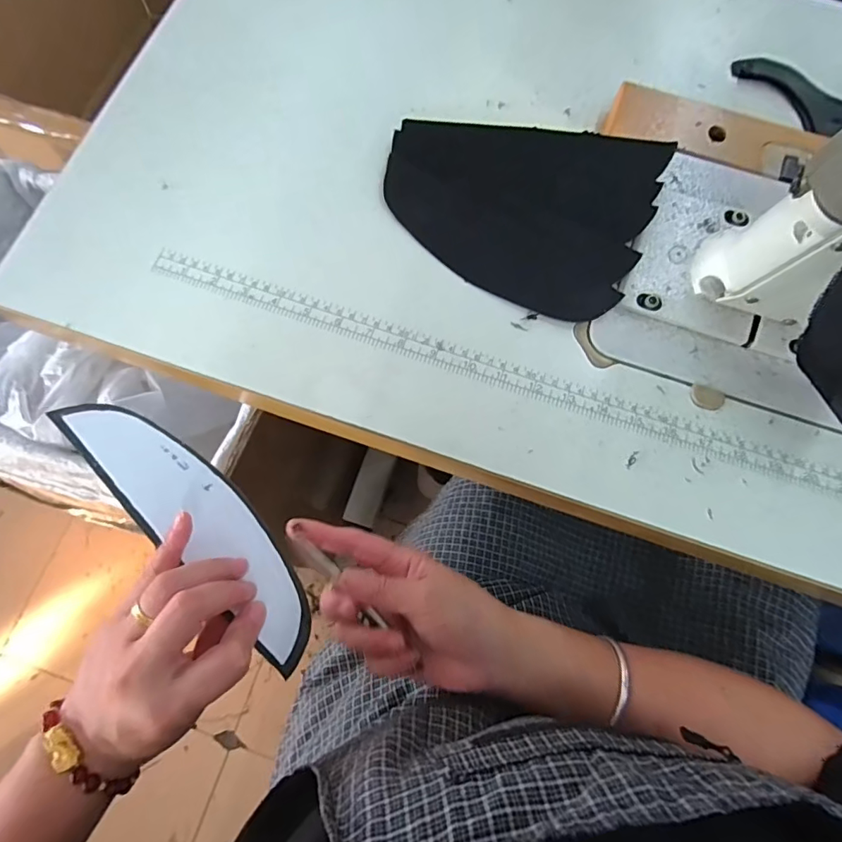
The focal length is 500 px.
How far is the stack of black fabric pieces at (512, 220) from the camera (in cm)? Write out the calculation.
Opposite edges: (383, 186), (662, 186)
True size ~ 21.7 cm
Size in pixels = 662 - 383 = 279 px
Distance from the camera = focal length * true size / size in pixels = 500 * 21.7 / 279 = 38.9 cm
